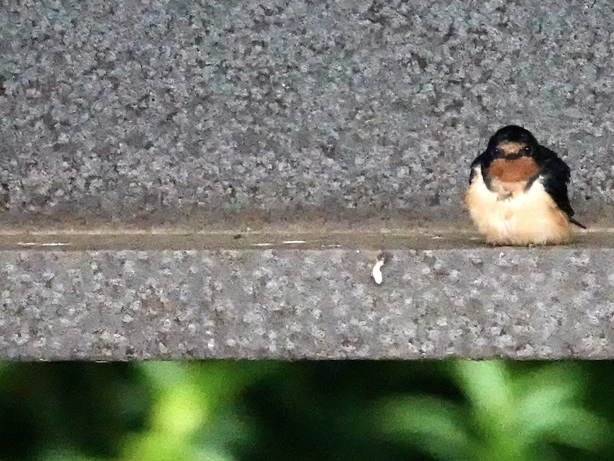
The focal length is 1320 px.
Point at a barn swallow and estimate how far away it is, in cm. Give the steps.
Pixel: (520, 192)
Edge pixels: (492, 134), (544, 244)
Apparent span = √((544 - 492)² + (244 - 134)²) = 122 px
Physical span ≈ 6.8 cm
Depth = focal length · physical span / apparent span = 1320 · 6.8 / 122 = 73.6 cm
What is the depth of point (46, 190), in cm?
84.0
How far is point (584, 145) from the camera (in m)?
0.837
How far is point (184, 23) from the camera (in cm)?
83.9
